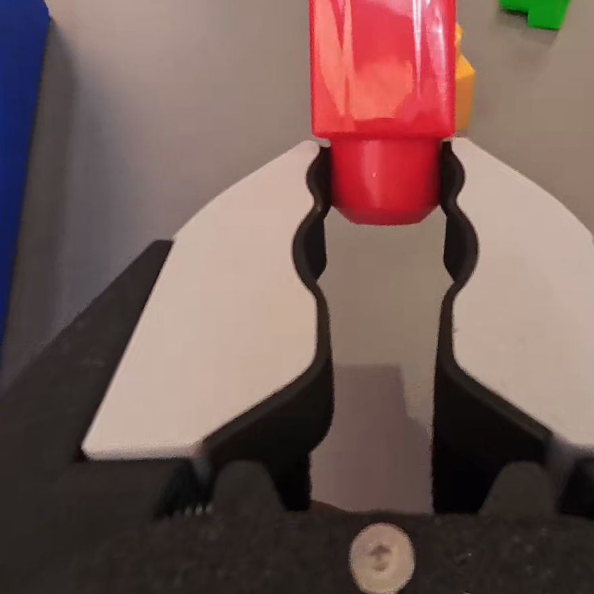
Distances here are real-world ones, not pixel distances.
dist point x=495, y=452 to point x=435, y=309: 15cm
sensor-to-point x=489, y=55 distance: 27cm
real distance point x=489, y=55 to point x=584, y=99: 6cm
